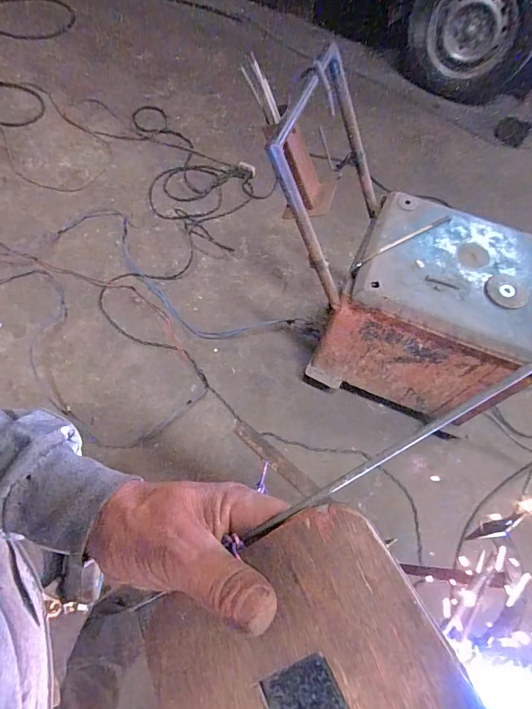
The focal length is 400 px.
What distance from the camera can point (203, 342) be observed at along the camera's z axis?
58.92 inches

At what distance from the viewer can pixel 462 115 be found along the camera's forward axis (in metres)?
2.163

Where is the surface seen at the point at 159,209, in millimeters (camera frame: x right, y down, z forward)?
(-464, -632, 1763)

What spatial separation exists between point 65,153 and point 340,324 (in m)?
1.639

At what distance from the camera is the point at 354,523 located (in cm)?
20.1

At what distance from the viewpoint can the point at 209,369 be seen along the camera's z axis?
1.465 meters

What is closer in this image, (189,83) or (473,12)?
(473,12)

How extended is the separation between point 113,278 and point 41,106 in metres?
1.163

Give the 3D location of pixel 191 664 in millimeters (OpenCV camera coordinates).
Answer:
(-41, 170, 222)

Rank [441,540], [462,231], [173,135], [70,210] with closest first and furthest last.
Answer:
1. [462,231]
2. [441,540]
3. [70,210]
4. [173,135]

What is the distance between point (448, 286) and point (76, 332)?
4.097ft

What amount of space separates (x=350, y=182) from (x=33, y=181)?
1.410 metres

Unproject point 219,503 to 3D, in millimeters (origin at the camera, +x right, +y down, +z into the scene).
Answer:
(-27, 87, 237)

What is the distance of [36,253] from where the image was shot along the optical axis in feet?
5.364

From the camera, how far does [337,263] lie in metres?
1.715

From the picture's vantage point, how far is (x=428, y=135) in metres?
2.205

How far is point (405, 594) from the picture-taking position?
0.185 meters

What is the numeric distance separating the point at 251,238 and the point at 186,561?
1.641 metres

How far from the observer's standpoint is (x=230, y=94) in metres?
2.044

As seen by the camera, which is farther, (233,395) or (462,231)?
(233,395)

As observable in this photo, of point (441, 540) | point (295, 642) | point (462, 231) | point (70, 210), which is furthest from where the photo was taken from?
point (70, 210)

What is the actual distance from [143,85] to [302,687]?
2682 mm

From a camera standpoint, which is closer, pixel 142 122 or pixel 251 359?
pixel 251 359
